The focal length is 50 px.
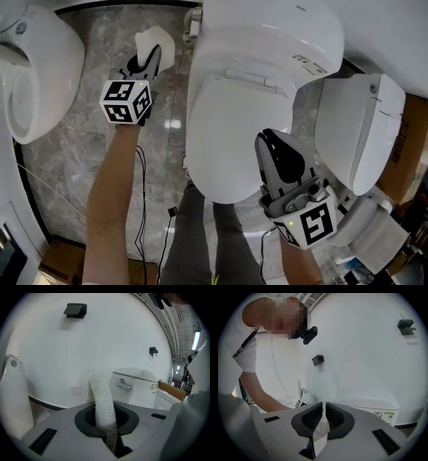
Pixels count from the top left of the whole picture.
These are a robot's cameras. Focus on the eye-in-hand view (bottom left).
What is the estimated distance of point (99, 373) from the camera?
1.554 feet

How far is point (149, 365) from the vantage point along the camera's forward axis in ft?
2.26

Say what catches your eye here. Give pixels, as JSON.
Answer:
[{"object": "cloth", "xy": [102, 402]}]

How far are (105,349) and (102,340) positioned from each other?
86 millimetres

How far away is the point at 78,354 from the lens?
37.5cm

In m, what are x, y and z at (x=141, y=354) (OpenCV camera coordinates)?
(0.530, -0.312, 0.576)

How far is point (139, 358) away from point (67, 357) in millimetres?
849

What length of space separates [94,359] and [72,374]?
9.64 inches

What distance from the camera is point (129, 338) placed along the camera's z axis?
0.46 m

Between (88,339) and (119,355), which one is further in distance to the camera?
(119,355)

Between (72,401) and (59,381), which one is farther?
(72,401)

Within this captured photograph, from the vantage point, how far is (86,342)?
37.0cm

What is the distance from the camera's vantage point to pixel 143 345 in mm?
545

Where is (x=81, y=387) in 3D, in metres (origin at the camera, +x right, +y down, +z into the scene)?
(-0.226, 0.106, 0.454)

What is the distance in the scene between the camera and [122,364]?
52.2 centimetres

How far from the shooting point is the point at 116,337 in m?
0.42

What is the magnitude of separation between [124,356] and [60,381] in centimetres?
70.6

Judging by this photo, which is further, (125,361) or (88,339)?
(125,361)
